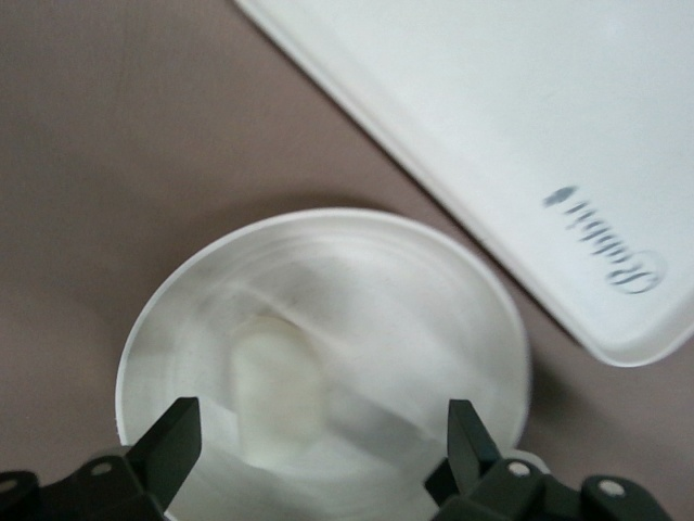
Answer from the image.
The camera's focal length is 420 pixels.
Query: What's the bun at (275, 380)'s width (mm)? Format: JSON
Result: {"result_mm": 46}
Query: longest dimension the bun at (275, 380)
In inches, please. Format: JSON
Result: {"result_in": 2.8}
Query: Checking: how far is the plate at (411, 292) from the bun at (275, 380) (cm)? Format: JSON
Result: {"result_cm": 7.8}
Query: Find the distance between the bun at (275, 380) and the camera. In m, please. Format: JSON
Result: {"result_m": 0.202}
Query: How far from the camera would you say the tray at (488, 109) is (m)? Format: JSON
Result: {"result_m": 0.185}
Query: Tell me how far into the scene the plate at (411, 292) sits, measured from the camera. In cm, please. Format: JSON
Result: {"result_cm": 20.3}
